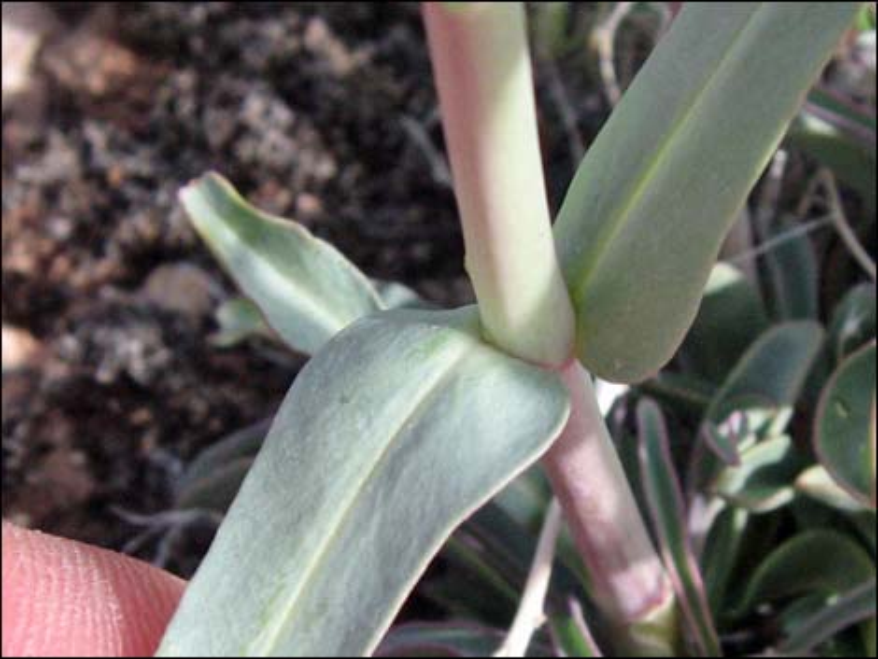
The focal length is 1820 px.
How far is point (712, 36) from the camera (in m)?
0.093
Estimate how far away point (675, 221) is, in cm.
9.3
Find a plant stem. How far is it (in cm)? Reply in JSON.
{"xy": [608, 523], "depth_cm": 11.6}
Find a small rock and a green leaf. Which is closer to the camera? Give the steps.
Small rock: at (180, 290), depth ≈ 18.4 cm
Green leaf: at (363, 484), depth ≈ 9.2 cm
Comparison: 9.2 < 18.4
Closer: green leaf
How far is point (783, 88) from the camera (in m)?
0.088
